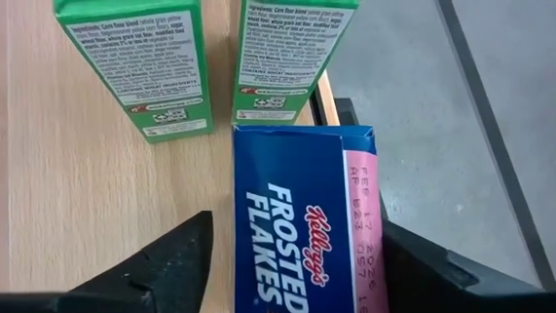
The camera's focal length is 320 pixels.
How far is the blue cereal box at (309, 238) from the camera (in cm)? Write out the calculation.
Actual size ≈ 3.7 cm
Edge pixels: (236, 238), (381, 238)
Size in the image = 381 − 236 = 145 px
Depth = focal length × actual size ÷ size in the image = 320 × 3.7 ÷ 145 = 8.2 cm
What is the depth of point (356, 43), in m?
1.419
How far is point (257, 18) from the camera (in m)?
0.110
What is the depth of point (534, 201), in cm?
134.9
